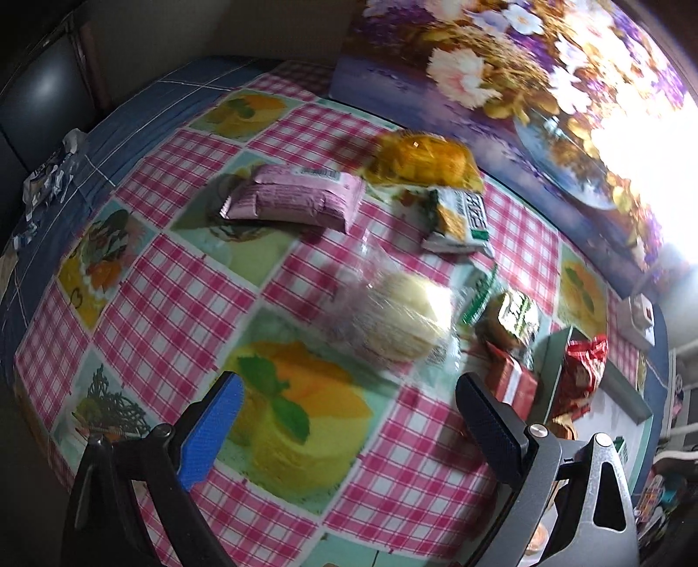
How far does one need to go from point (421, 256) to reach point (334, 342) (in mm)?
103

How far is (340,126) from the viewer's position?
26.8cm

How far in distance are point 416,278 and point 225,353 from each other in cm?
14.0

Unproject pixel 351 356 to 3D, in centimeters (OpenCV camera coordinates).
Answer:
(0.3, 4.0, 18.4)

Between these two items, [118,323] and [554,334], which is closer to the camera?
[118,323]

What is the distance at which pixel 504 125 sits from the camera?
0.716 feet

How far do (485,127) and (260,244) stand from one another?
278mm

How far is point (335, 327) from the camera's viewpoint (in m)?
0.175

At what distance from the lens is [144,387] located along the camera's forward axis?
0.154 meters

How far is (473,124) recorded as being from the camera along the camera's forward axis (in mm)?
237

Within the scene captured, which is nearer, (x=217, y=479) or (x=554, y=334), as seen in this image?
(x=217, y=479)

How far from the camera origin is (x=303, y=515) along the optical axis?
14.0cm

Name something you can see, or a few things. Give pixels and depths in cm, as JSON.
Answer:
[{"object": "green-wrapped cake", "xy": [508, 312], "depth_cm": 18.6}, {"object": "pink packet", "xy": [292, 201], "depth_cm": 18.6}, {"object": "red bar", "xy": [513, 384], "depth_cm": 16.3}, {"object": "yellow bag", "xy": [423, 158], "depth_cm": 21.7}, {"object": "white-green packet", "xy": [462, 220], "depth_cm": 20.4}]

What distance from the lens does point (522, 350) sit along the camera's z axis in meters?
0.183

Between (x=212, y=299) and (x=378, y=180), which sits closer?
(x=212, y=299)

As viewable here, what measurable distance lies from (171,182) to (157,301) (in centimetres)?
13.5

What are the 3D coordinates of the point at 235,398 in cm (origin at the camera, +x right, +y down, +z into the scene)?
(-4.8, 4.2, 10.1)

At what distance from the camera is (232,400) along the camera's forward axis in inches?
3.87
